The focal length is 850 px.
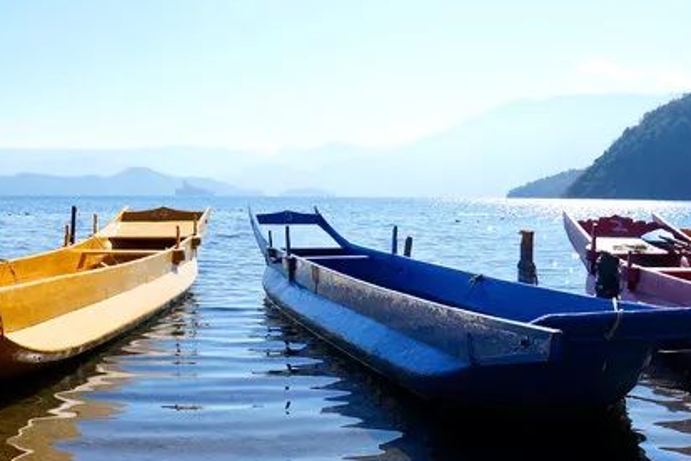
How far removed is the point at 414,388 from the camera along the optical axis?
10.2m

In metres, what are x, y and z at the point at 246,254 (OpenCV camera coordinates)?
(-4.69, 1.15, 39.88)

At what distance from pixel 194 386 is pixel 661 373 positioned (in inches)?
290

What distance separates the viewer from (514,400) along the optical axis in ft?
28.7

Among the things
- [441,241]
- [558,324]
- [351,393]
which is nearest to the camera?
[558,324]

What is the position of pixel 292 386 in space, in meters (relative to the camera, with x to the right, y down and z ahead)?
(-0.76, 2.27, 12.24)

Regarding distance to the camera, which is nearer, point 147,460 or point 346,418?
point 147,460

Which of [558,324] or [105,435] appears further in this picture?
[105,435]

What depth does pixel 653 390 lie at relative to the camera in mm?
12365

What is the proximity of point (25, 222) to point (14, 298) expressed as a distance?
7327 centimetres

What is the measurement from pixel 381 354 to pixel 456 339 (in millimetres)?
2145

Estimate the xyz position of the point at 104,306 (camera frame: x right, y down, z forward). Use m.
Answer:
(-4.07, 1.29, 14.24)

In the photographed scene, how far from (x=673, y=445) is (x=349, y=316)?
18.6 ft

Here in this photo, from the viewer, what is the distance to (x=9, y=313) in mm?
10100

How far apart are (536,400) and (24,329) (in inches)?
247

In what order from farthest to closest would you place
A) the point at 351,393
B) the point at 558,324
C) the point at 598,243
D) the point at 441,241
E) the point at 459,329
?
the point at 441,241, the point at 598,243, the point at 351,393, the point at 459,329, the point at 558,324

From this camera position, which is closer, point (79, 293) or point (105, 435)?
point (105, 435)

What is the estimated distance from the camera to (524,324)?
8.04 meters

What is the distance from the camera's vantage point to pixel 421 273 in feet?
52.4

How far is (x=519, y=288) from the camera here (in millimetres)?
11831

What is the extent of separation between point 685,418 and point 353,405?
166 inches

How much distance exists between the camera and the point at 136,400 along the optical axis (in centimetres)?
1120

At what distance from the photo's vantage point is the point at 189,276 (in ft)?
71.3
